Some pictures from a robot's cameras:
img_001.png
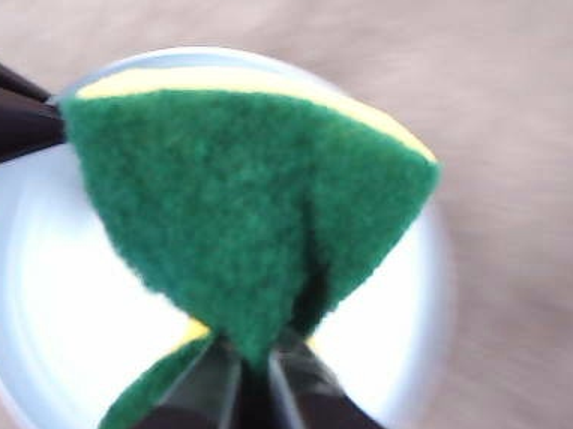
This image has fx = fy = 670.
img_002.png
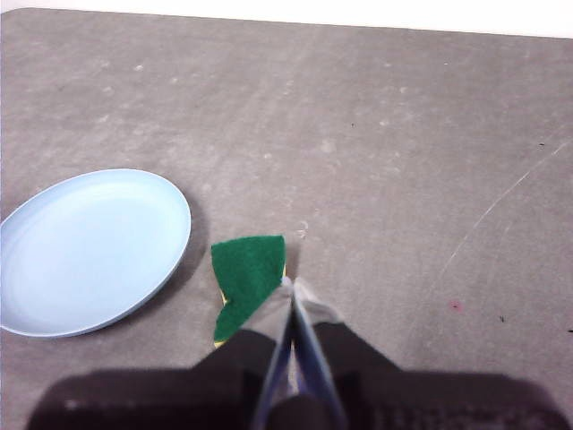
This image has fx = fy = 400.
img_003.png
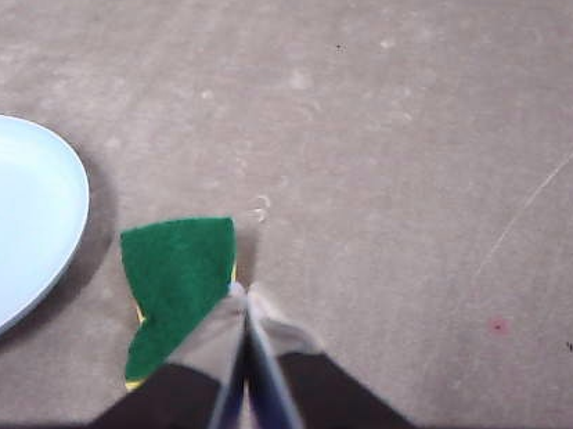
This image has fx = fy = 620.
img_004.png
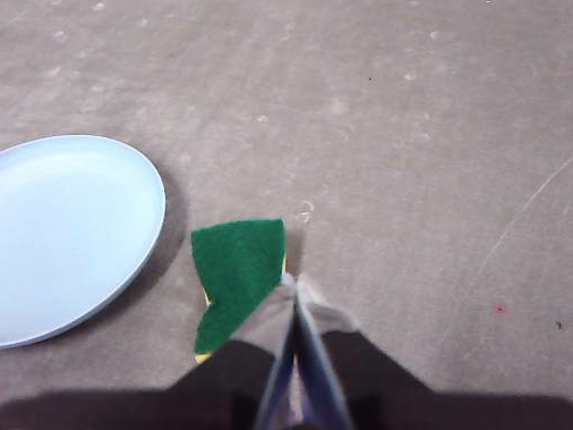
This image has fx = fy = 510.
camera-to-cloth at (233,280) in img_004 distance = 342 millimetres.
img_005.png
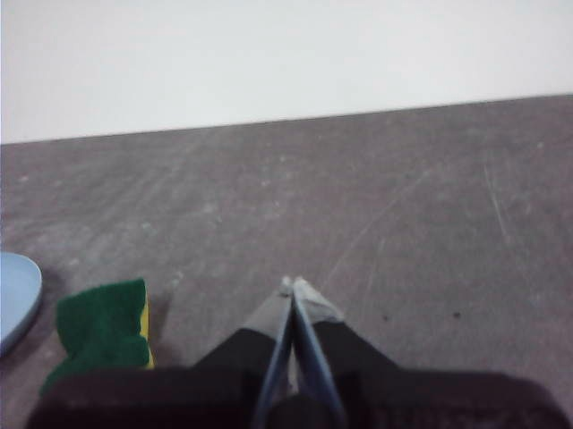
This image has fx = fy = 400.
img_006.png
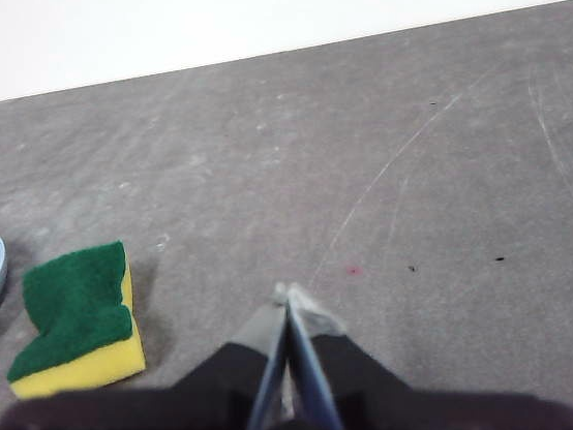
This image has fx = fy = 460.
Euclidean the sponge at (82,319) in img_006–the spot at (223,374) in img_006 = 216 millimetres.
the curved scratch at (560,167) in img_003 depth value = 438 millimetres.
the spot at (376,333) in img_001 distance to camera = 336 millimetres.
